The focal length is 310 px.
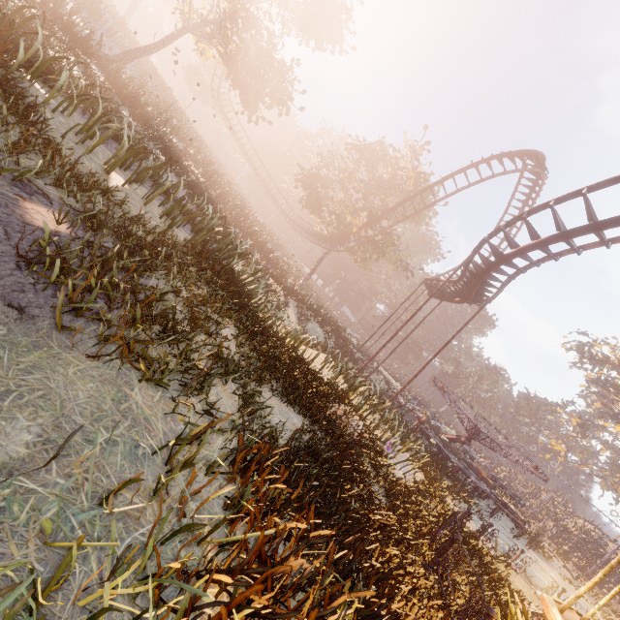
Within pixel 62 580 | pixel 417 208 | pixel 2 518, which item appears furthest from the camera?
pixel 417 208

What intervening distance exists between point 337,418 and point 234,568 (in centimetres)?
651

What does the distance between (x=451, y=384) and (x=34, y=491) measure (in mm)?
70835

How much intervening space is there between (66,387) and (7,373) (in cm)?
33

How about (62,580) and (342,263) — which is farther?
(342,263)

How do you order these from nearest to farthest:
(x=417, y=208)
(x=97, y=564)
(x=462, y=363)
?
(x=97, y=564) < (x=417, y=208) < (x=462, y=363)

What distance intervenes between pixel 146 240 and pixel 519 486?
6291cm

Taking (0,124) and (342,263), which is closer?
(0,124)

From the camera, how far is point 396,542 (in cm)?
688

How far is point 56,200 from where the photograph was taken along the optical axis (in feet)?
13.9

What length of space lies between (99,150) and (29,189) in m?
4.57

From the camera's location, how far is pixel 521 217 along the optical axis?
12.2 metres

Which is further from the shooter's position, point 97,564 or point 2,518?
point 97,564

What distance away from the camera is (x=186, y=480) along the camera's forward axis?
2.34 metres

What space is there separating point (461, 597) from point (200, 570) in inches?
357

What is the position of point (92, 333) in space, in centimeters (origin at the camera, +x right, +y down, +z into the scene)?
(-193, 21, 275)

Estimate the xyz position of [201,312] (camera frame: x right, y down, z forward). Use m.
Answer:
(-1.78, 0.04, 5.11)

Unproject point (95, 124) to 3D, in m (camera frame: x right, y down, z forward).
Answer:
(-5.18, -4.48, 7.49)

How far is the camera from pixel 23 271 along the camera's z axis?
2.69 meters

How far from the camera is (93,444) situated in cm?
194

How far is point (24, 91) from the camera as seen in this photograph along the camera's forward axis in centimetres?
512

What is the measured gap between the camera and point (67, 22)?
1436 cm

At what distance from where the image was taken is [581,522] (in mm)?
40562
